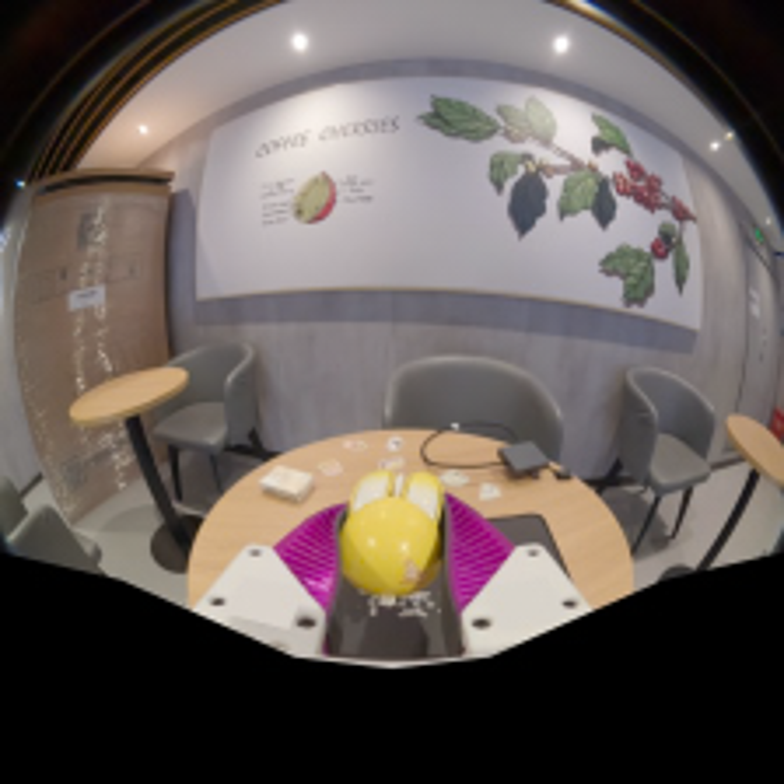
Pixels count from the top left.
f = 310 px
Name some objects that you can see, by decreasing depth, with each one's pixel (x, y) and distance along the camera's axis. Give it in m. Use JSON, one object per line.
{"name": "gray chair", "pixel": [218, 407], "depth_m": 1.510}
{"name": "gray chair", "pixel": [428, 393], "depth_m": 1.169}
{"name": "white sticker", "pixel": [330, 467], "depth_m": 0.463}
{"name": "white sticker", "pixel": [453, 477], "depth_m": 0.436}
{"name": "black power adapter", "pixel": [523, 460], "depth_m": 0.419}
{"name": "white sticker", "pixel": [488, 491], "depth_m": 0.399}
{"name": "white small box", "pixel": [288, 484], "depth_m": 0.386}
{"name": "round wooden table", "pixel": [593, 547], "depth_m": 0.269}

